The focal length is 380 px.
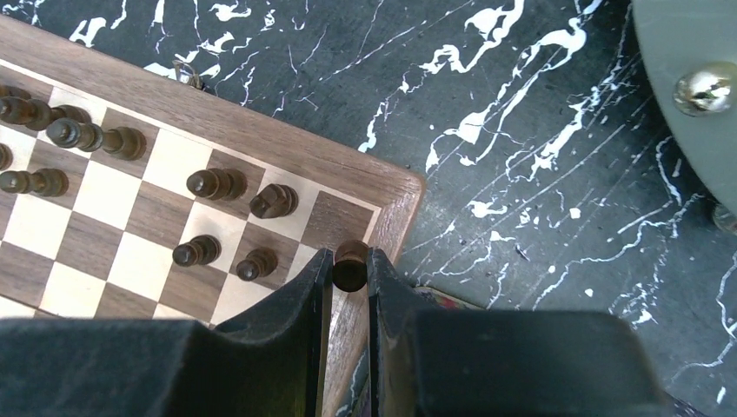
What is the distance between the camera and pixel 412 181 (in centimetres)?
19.8

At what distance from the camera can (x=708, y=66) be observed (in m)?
0.157

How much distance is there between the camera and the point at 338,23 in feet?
0.718

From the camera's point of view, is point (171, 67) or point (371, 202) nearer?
point (371, 202)

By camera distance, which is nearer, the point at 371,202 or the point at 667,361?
the point at 371,202

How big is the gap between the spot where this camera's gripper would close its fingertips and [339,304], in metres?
0.063

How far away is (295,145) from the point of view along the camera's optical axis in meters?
0.199

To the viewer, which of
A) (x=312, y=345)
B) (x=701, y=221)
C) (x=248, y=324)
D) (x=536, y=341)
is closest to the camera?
(x=536, y=341)

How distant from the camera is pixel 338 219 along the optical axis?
0.200 m

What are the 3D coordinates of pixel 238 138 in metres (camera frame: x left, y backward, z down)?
(0.069, -0.199, -0.039)

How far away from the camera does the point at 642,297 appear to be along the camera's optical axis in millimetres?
224

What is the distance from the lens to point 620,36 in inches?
8.50

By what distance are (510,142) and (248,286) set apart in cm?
17.0

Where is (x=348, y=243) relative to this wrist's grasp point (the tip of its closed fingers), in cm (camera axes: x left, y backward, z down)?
(0.1, -1.6, -0.4)

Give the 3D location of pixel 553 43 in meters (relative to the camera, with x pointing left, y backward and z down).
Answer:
(-0.107, -0.217, -0.098)

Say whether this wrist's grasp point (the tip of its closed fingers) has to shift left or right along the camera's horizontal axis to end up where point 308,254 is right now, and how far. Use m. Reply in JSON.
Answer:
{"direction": "left", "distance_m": 0.024}

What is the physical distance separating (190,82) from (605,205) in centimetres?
25.0

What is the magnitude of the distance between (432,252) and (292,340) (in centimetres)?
16.3

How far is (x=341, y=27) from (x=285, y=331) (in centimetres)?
19.9

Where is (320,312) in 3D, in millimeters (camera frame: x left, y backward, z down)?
(14, -110, 29)

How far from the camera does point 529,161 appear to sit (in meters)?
0.221

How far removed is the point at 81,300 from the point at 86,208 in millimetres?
51

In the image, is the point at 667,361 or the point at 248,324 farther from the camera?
the point at 667,361

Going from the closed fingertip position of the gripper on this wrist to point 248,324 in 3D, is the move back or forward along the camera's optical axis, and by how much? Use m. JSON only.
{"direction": "back", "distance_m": 0.074}

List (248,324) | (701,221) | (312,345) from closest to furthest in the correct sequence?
(248,324), (312,345), (701,221)

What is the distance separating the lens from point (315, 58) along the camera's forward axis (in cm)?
22.0

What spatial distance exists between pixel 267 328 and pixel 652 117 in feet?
0.815
